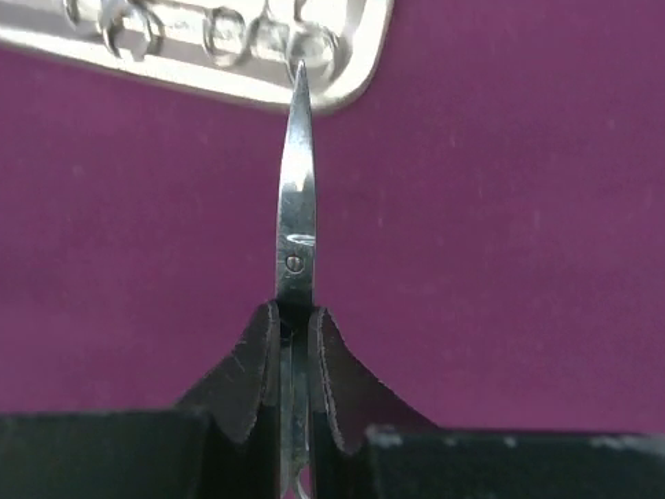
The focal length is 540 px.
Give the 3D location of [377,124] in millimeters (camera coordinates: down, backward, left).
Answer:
(-60, -260, -21)

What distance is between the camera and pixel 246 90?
26.4 cm

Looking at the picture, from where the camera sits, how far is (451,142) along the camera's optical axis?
0.256 meters

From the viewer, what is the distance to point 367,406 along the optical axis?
81mm

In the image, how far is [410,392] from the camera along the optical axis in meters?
0.300

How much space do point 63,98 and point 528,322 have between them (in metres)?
0.271

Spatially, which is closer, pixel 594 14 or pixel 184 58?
pixel 594 14

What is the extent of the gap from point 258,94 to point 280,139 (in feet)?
0.080

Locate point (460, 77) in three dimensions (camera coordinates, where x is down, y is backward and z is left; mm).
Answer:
(-77, -248, -58)

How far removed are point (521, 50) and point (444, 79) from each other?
3.4 cm

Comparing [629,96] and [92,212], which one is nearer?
[629,96]

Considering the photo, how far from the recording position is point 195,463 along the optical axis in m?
0.035

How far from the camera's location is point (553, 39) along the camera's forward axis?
237 mm

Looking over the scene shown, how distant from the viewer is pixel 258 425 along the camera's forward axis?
0.231ft

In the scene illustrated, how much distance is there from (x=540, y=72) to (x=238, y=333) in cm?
20.3

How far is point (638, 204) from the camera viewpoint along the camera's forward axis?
0.251m

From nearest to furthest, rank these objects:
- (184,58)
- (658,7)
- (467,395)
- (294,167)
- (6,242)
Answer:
(294,167) < (658,7) < (184,58) < (467,395) < (6,242)

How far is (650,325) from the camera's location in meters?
0.266

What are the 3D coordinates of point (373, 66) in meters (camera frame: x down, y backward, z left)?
(-0.084, -0.250, -0.018)

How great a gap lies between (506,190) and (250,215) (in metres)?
0.128

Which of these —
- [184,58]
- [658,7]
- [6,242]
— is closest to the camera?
[658,7]

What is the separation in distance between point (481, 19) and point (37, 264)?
0.918 ft

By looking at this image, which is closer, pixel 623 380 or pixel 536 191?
pixel 536 191
